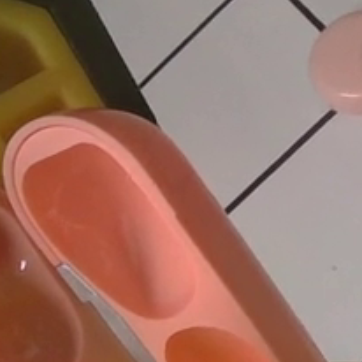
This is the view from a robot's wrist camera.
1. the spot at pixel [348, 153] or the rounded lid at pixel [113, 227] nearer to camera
The rounded lid at pixel [113, 227], I think.
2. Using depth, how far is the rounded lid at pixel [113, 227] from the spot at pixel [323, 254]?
About 21.8 cm apart.
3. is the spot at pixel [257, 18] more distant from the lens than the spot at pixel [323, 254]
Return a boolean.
True
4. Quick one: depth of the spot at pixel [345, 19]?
Looks like 30.7 cm.
